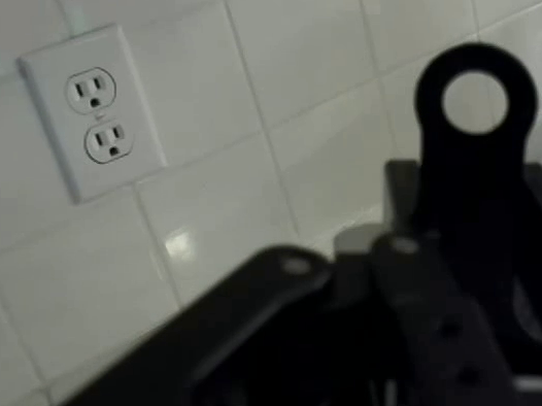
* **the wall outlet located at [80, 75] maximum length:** 11.1cm
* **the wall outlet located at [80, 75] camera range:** 51.7cm
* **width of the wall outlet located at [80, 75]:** 6.9cm
